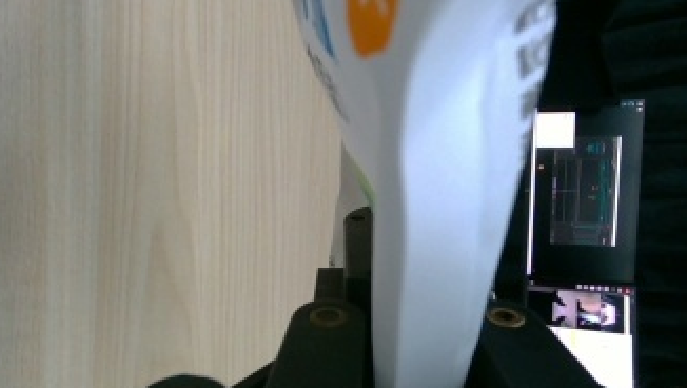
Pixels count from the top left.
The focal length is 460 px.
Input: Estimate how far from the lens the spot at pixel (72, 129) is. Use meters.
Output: 0.165
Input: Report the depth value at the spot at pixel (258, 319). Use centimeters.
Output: 29.2
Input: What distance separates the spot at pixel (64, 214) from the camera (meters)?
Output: 0.162
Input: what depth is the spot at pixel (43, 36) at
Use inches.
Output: 6.1
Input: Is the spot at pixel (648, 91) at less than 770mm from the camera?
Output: no
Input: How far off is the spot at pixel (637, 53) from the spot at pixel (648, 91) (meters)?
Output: 0.148
